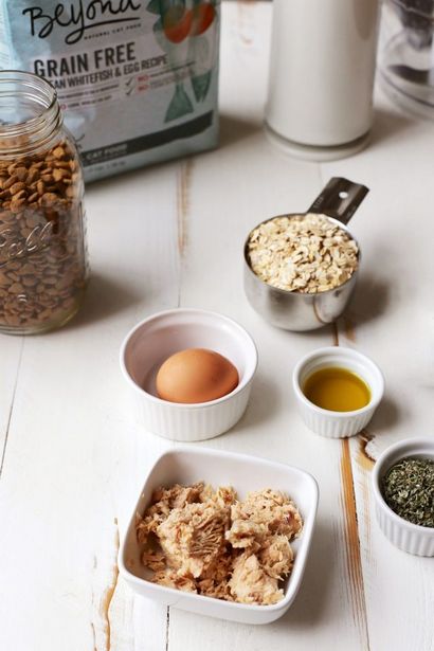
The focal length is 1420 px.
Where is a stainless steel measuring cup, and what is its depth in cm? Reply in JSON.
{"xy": [296, 301], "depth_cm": 103.1}
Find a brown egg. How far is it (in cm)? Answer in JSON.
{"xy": [196, 377], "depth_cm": 98.4}
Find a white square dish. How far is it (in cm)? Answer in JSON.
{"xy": [243, 484], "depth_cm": 94.1}
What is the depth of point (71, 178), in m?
1.02
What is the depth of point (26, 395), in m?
1.02
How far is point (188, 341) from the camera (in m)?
1.05
